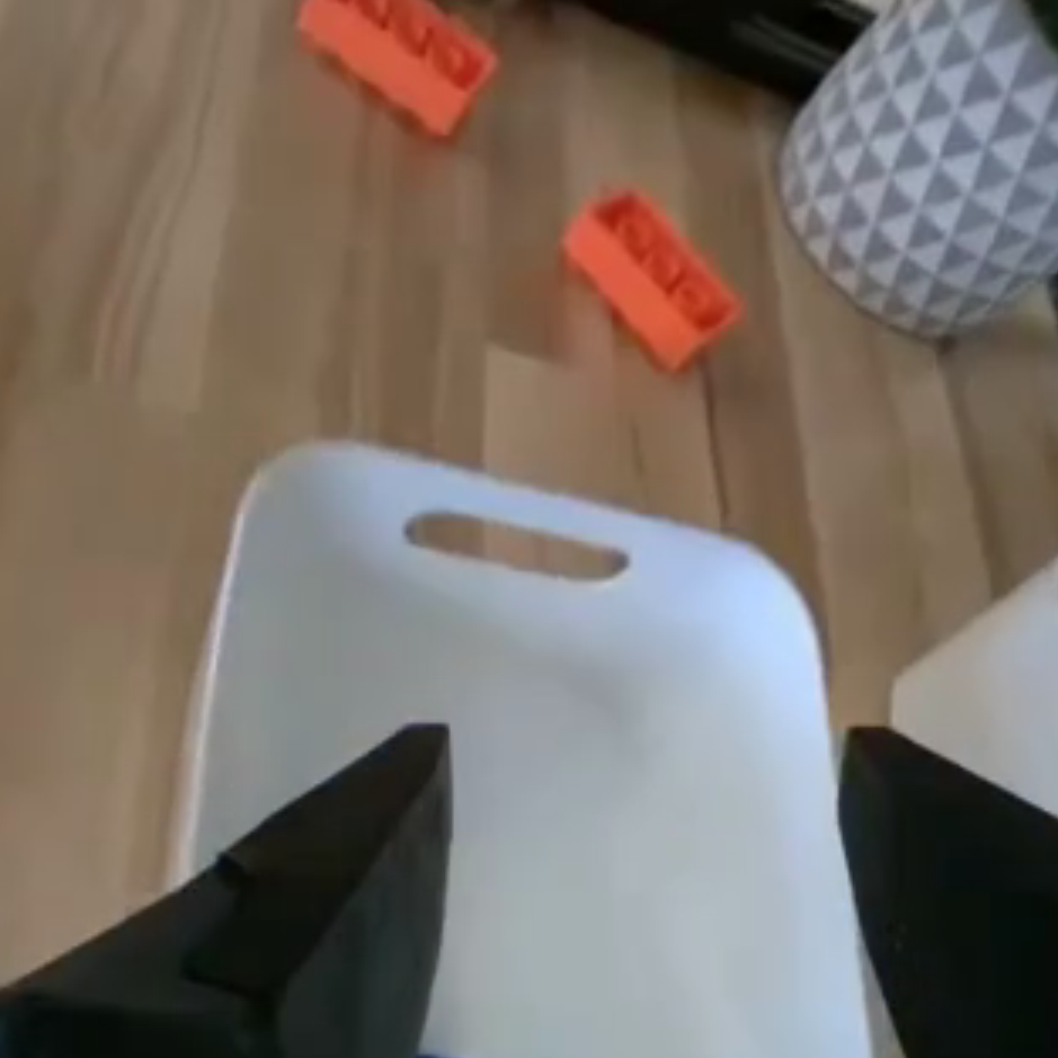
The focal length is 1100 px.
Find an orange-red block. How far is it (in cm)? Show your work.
Location: (630, 255)
Endpoints: (590, 211), (708, 341)
Apparent size = √((708 − 590)² + (341 − 211)²) = 176 px
True size ≈ 6.3 cm
Depth = focal length × true size ÷ apparent size = 1100 × 6.3 ÷ 176 = 39.4 cm
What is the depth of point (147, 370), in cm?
30.6
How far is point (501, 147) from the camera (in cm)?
41.4
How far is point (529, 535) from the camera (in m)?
0.292
